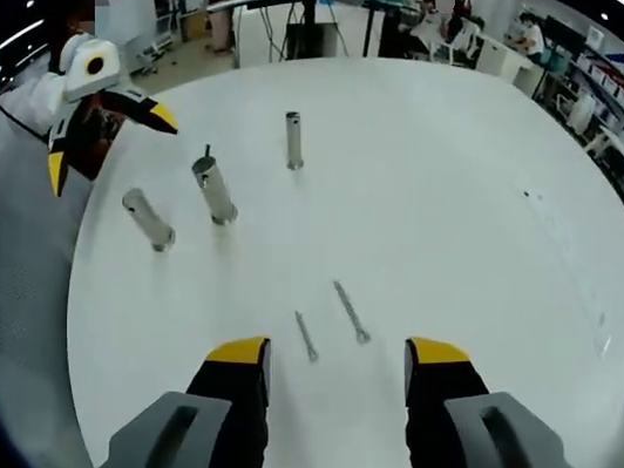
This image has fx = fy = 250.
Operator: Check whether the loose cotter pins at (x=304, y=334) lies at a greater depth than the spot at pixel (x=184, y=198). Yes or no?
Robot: no
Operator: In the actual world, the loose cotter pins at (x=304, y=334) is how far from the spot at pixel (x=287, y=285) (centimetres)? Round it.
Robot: 4
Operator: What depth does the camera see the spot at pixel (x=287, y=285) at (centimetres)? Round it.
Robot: 19
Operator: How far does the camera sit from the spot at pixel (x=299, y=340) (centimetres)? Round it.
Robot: 16
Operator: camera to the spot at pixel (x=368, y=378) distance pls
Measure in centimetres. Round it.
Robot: 15
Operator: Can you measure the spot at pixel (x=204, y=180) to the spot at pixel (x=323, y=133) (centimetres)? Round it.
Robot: 18
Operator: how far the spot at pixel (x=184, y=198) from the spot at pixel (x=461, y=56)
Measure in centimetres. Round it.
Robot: 348
